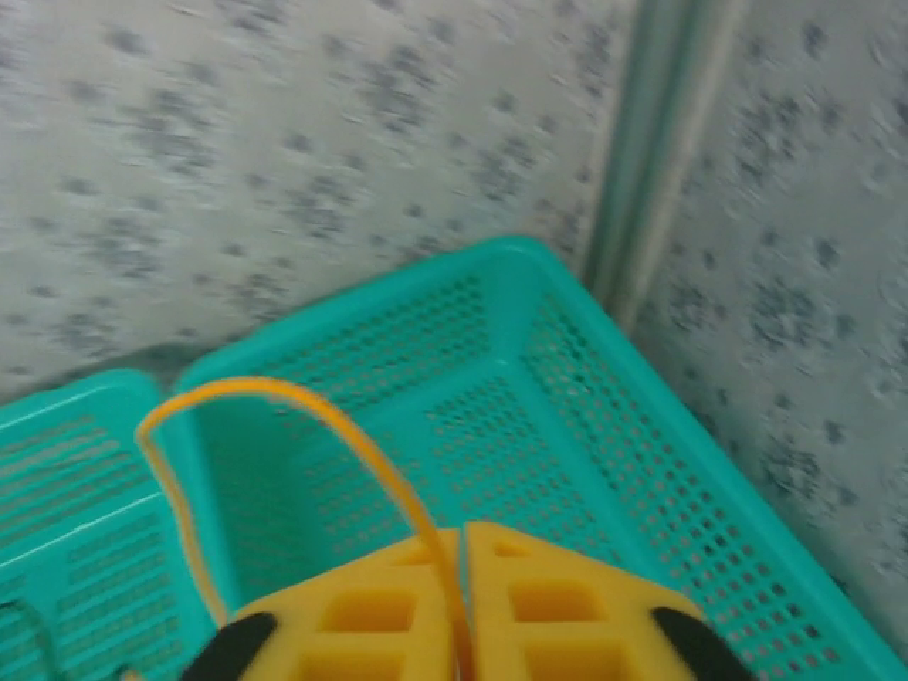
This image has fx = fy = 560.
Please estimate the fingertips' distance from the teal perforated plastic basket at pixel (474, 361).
approx. 35.1 cm
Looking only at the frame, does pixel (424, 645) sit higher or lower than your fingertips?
lower
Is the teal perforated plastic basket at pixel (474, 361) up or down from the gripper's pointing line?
down
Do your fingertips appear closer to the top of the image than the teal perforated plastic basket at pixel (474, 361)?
no
